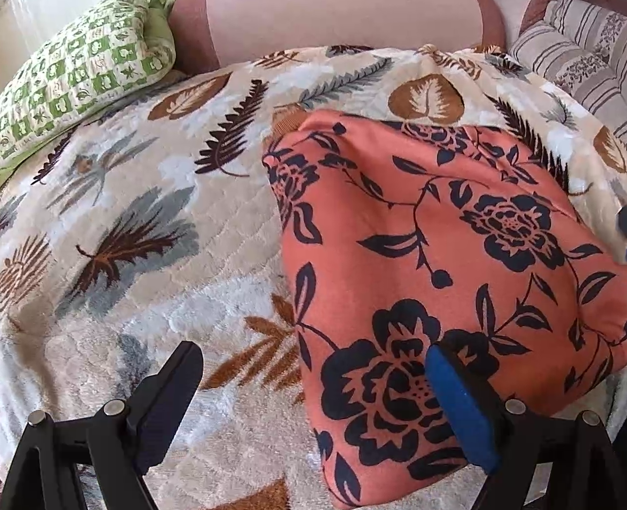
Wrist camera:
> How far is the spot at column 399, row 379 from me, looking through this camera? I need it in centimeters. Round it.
12 cm
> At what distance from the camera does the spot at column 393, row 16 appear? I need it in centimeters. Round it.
48 cm
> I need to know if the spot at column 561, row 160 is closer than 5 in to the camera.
No
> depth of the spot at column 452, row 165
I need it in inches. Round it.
8 in
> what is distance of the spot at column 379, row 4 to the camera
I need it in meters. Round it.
0.47 m
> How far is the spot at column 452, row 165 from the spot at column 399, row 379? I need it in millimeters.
171 mm
